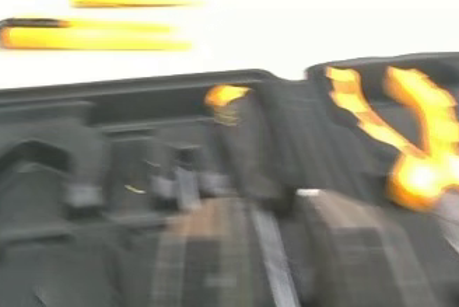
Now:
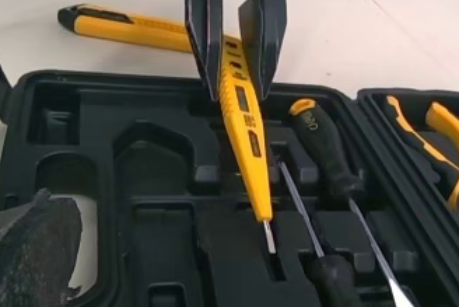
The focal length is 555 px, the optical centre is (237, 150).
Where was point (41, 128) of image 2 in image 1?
out of view
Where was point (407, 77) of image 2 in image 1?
[391, 45]
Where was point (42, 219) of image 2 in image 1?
on the gripper
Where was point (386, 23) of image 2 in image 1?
out of view
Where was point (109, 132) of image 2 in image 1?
out of view
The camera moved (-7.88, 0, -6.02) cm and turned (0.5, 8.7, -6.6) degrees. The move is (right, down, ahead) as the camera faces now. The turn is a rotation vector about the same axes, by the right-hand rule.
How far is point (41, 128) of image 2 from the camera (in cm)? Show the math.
Same point in image 1: out of view, so can't triangulate
Depth by eye ~ 28.5 cm
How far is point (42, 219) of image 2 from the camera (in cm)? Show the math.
Same point in image 1: it moves with the camera, so can't triangulate
Depth by eye ~ 8.3 cm
